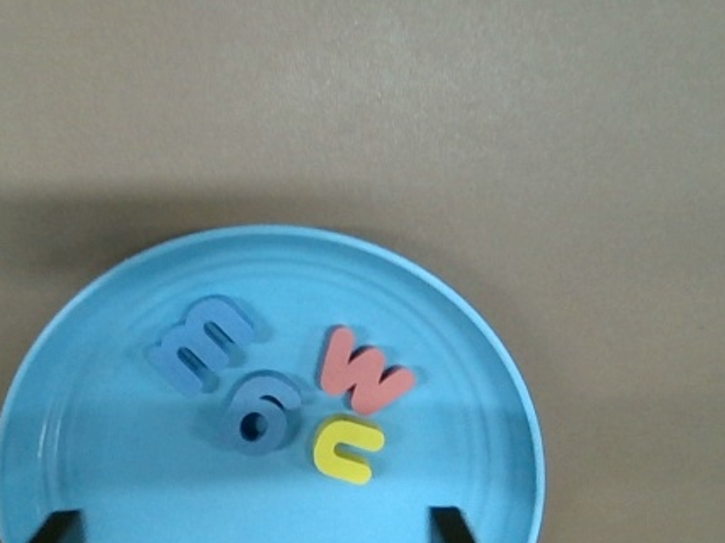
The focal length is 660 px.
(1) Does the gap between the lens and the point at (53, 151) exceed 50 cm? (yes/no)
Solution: no
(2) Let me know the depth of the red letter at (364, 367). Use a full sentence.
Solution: The distance between the lens and the red letter at (364, 367) is 24.1 cm.
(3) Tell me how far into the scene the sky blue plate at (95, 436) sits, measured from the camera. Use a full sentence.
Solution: The distance from the camera to the sky blue plate at (95, 436) is 23.5 cm.
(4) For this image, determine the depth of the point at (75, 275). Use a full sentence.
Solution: The distance between the camera and the point at (75, 275) comes out to 23.2 cm.
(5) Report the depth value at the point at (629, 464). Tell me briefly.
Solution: The scene depth at the point at (629, 464) is 26.8 cm.
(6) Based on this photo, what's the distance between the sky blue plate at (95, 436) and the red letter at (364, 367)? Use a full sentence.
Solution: The actual distance between the sky blue plate at (95, 436) and the red letter at (364, 367) is close to 10.3 cm.
